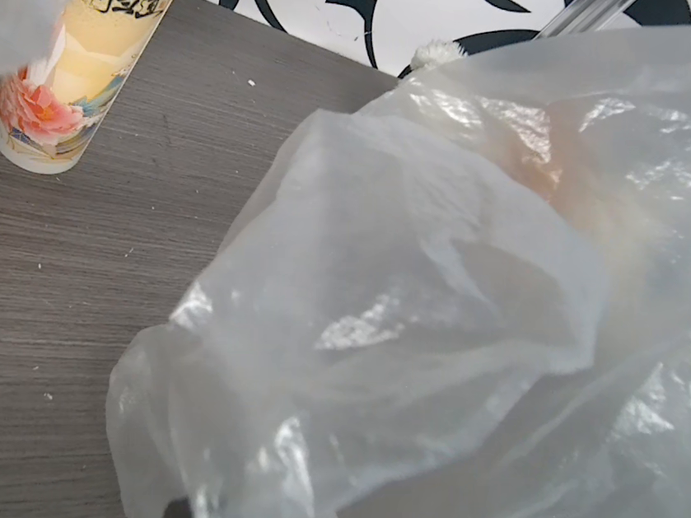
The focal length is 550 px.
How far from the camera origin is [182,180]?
394 mm

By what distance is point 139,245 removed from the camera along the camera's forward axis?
337mm

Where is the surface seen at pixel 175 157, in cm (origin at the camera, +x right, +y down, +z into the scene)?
(-12.9, -7.3, 40.1)

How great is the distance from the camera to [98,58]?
9.70 inches

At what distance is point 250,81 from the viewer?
530 mm

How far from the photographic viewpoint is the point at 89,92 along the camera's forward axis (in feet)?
0.861

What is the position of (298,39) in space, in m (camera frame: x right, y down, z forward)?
(-0.057, -0.238, 0.636)

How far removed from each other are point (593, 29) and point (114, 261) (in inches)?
28.62

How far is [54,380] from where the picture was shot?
257mm

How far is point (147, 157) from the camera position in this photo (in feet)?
1.248

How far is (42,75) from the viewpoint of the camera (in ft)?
0.819

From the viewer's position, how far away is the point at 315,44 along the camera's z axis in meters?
0.697

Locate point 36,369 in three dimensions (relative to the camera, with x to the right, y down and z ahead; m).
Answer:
(-0.155, 0.053, 0.253)
